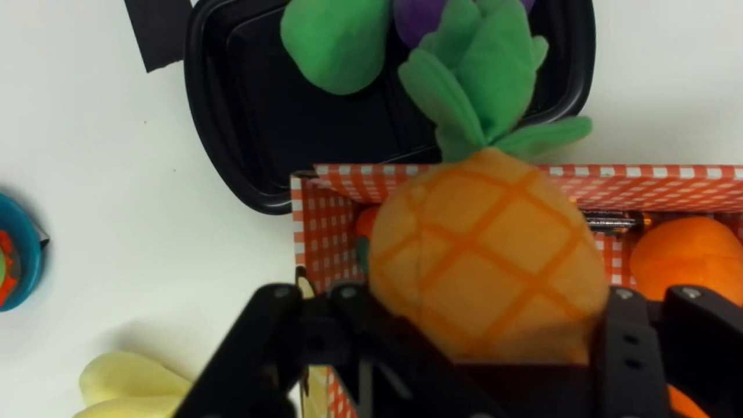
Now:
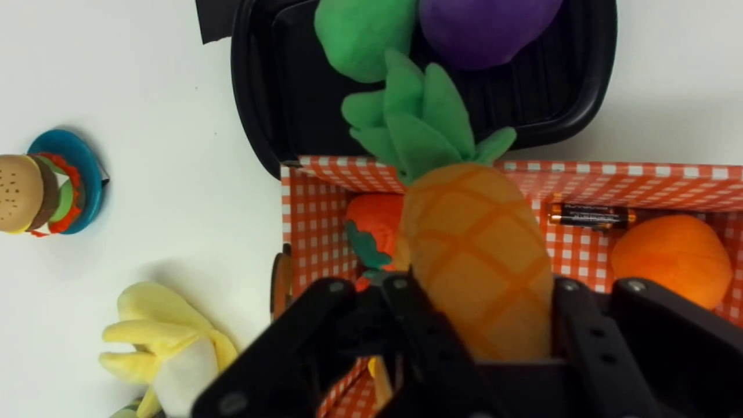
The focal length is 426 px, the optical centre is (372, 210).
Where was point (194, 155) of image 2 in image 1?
[152, 198]
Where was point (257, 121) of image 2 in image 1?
[225, 149]
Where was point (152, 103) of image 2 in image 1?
[94, 145]
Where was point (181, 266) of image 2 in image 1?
[151, 327]
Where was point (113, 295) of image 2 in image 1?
[73, 375]
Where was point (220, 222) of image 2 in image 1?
[192, 269]
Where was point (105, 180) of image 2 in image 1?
[45, 241]
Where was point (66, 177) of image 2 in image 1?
out of view
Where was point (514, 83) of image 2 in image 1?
hidden
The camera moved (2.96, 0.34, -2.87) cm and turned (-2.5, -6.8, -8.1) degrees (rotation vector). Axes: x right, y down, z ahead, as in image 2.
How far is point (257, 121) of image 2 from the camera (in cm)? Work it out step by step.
Match in image 1: (225, 149)
Lens distortion: small
With the camera's turn undone = (225, 149) rotated by (2.5, 6.8, 8.1) degrees = (289, 116)
Parallax in x = 289 - 257 = 32 px
Pixels from centre = 289 - 372 = -83 px
Depth = (focal length * move right - pixels from centre * move ahead) / parallax = (426 * 2.96 - (-83) * (-2.87)) / 32 = (1260.96 - 238.21) / 32 = 1022.75 / 32 = 32.0 cm
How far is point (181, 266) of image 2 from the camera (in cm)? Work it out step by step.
Match in image 1: (151, 327)
Lens distortion: small
With the camera's turn undone = (151, 327) rotated by (2.5, 6.8, 8.1) degrees = (201, 275)
Parallax in x = 201 - 181 = 20 px
Pixels from centre = 201 - 372 = -171 px
Depth = (focal length * move right - pixels from centre * move ahead) / parallax = (426 * 2.96 - (-171) * (-2.87)) / 20 = (1260.96 - 490.77) / 20 = 770.19 / 20 = 38.5 cm
